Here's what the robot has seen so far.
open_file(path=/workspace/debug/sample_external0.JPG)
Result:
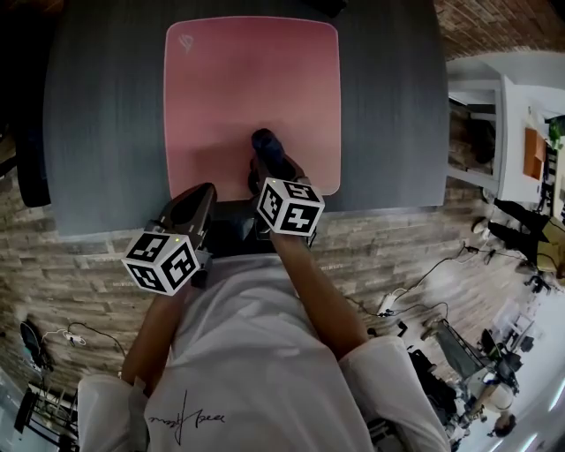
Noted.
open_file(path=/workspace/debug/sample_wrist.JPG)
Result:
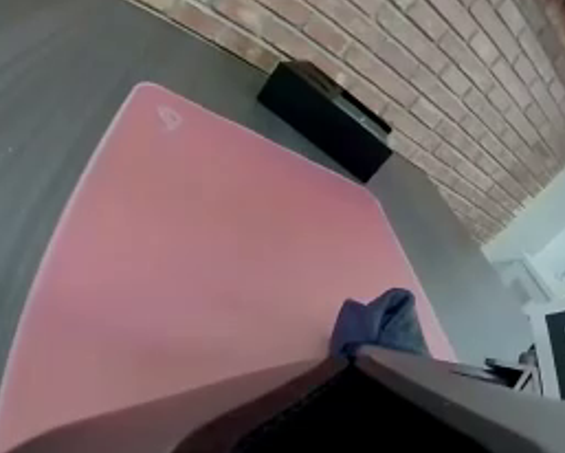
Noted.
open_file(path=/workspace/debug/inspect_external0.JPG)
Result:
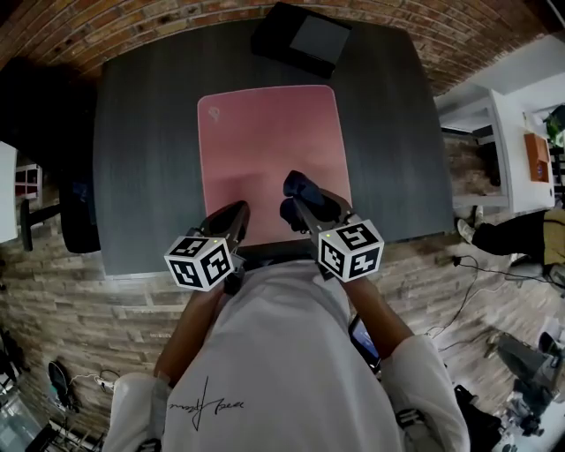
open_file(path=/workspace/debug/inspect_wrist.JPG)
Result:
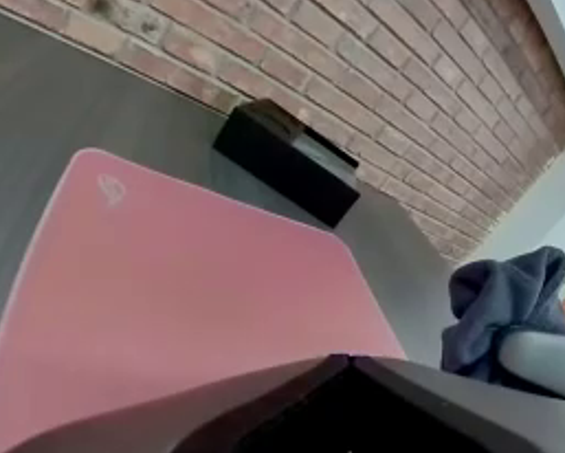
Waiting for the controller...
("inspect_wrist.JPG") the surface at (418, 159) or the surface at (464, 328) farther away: The surface at (418, 159)
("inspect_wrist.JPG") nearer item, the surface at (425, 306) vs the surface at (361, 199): The surface at (425, 306)
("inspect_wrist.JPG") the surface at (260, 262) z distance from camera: 38.6cm
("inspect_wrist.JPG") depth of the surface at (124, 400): 19.6cm
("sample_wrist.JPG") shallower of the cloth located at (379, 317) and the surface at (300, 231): The cloth located at (379, 317)
